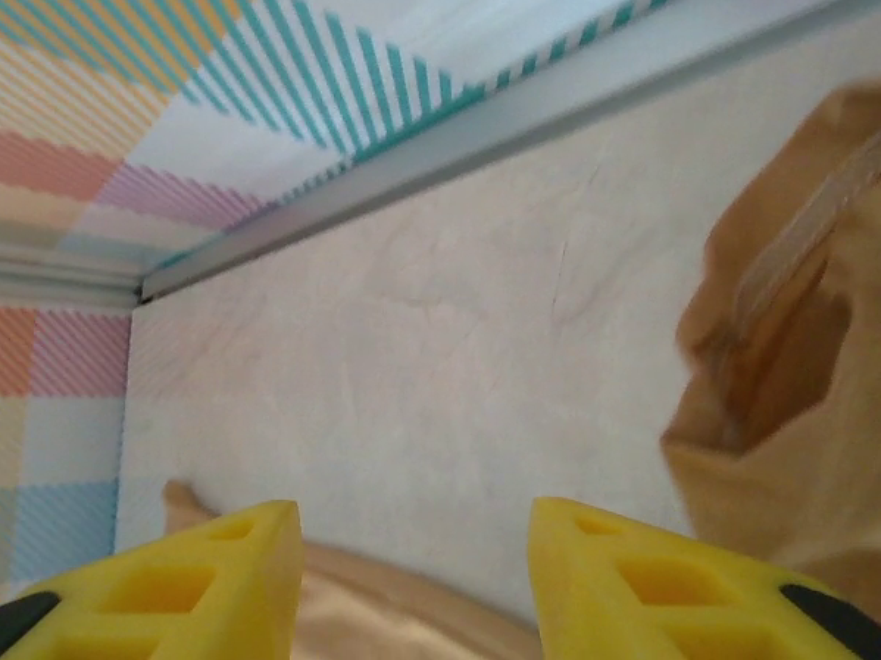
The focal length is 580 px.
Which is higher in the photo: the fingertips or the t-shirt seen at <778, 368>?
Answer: The t-shirt seen at <778, 368>.
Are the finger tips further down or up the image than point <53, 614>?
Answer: Up.
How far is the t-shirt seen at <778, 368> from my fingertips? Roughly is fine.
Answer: 9 cm.
